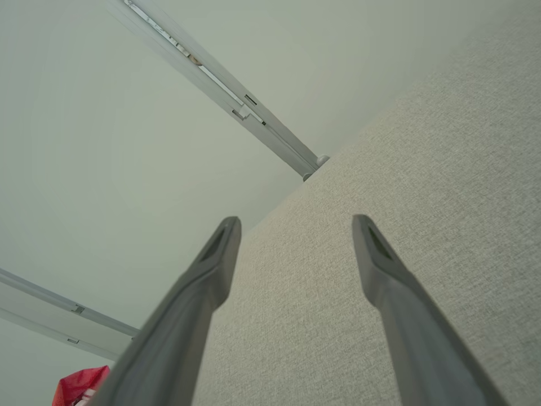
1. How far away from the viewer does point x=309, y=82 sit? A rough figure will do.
67 centimeters.
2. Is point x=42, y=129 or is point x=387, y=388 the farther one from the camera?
Point x=42, y=129.
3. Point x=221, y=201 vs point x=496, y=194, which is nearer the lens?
Point x=496, y=194.
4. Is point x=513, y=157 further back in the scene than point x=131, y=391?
Yep.
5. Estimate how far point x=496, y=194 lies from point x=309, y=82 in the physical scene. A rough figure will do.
57 centimeters.
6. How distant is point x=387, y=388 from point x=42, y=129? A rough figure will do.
93 centimeters.
